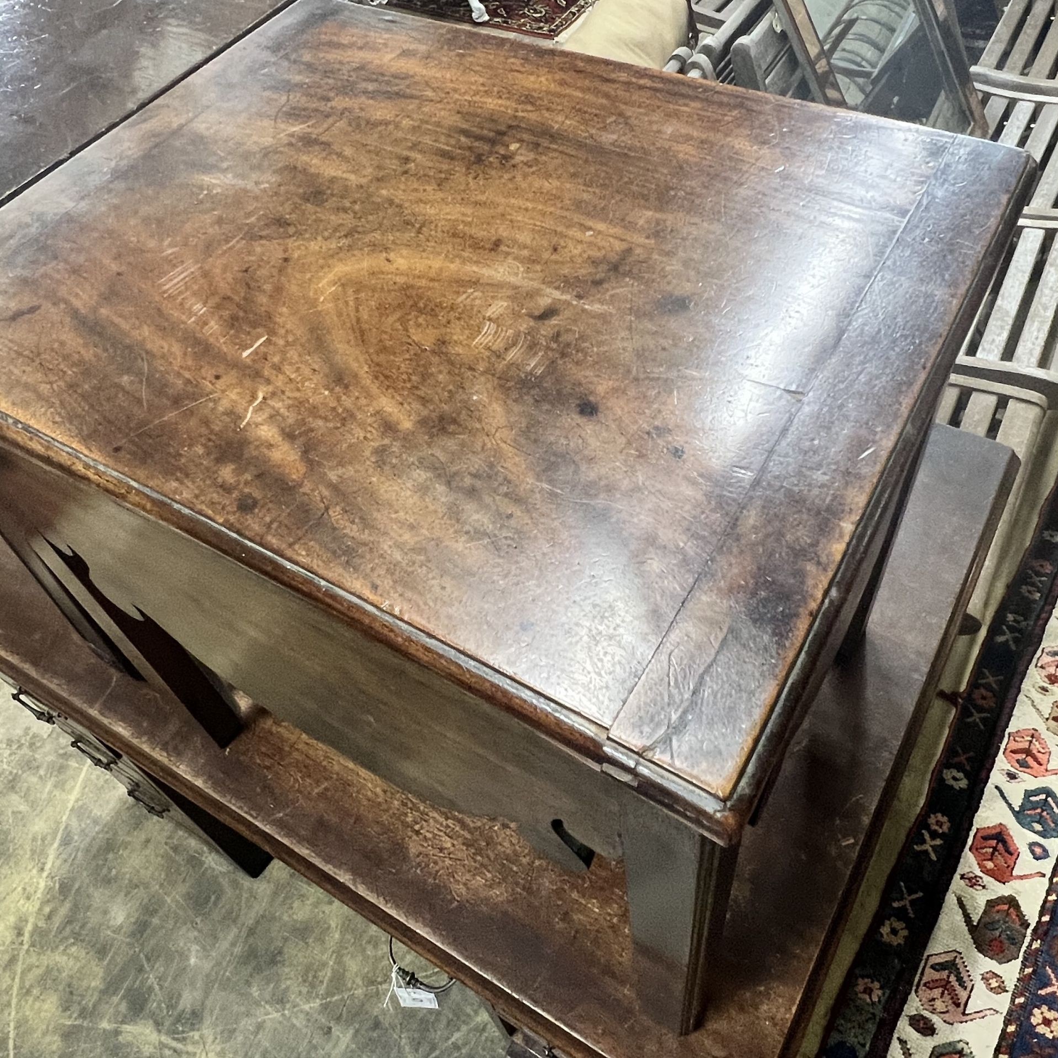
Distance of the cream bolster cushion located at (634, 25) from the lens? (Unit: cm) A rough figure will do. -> 143
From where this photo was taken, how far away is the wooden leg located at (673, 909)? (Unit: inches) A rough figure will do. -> 26
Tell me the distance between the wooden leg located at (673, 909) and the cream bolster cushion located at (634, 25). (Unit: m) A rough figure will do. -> 1.09
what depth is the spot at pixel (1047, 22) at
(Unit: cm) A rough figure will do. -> 186
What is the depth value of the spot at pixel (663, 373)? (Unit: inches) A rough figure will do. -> 25
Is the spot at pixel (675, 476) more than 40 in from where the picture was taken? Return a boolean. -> false
